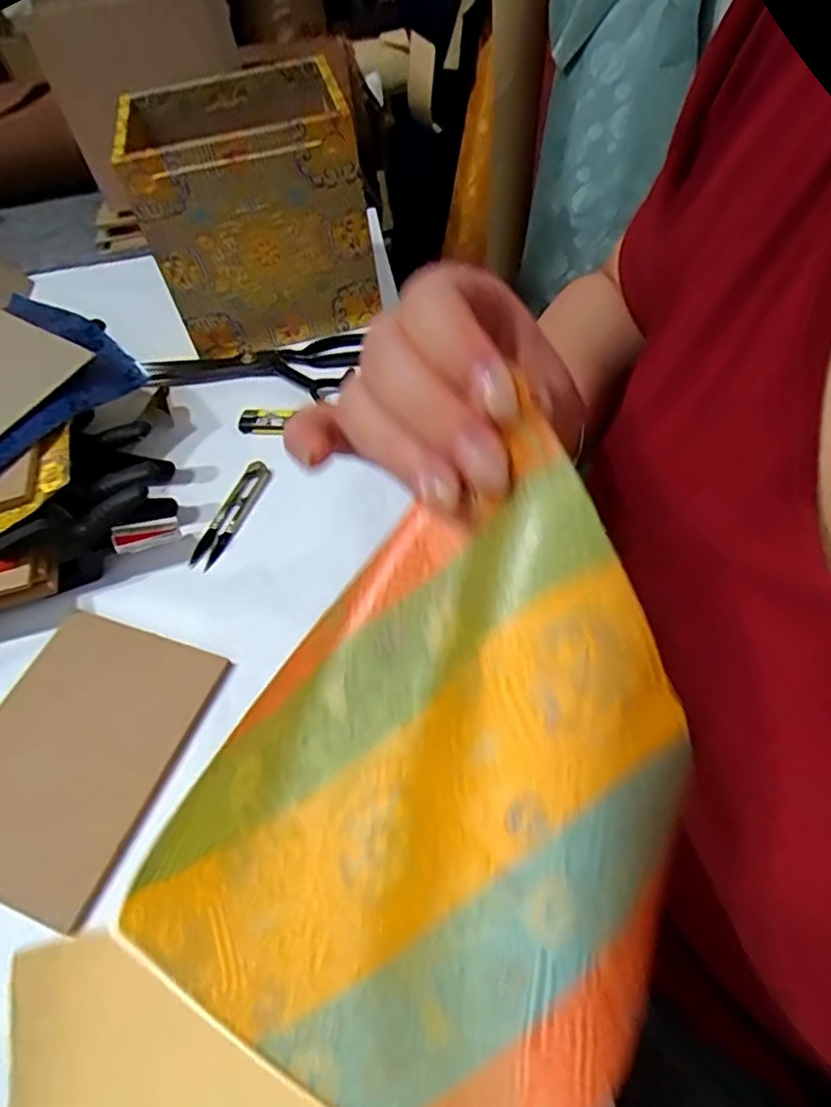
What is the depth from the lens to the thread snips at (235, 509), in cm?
48.7
